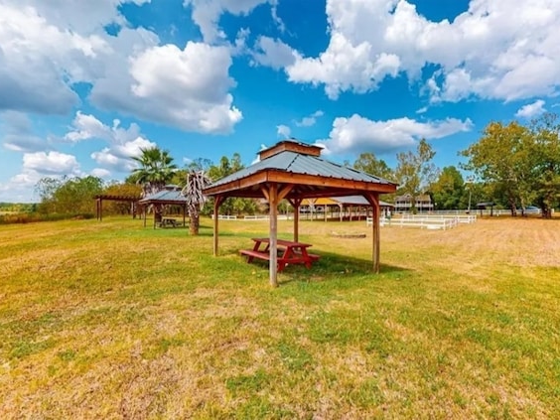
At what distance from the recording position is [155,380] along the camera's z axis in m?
2.81

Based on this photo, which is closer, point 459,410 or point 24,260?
point 459,410

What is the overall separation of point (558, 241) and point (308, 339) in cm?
1552

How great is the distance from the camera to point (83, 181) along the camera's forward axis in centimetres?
4208

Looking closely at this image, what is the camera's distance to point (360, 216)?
1442 inches

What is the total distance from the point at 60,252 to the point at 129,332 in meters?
7.63

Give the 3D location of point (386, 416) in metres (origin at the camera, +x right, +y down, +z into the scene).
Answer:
(0.87, 1.68, 2.27)

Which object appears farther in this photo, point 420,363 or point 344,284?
point 344,284

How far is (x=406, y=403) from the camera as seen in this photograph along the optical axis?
241 cm

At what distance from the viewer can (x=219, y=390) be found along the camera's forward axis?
264cm

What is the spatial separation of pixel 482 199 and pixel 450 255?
211ft

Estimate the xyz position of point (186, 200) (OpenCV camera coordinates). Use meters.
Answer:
(-5.61, -0.58, 17.44)

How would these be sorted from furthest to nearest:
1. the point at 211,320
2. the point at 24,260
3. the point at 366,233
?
the point at 366,233 → the point at 24,260 → the point at 211,320

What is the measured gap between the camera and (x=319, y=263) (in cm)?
829

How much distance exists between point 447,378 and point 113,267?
7703 millimetres

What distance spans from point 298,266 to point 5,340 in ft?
18.8

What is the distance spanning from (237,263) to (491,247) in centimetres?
1030

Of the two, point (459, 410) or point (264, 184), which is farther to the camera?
point (264, 184)

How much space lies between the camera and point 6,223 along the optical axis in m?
28.8

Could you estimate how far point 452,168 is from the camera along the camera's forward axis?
2824 inches

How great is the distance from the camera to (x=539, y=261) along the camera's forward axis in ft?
27.4

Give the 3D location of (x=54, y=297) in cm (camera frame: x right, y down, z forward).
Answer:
(-416, 162, 547)

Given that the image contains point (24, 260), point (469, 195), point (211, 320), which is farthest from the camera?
point (469, 195)
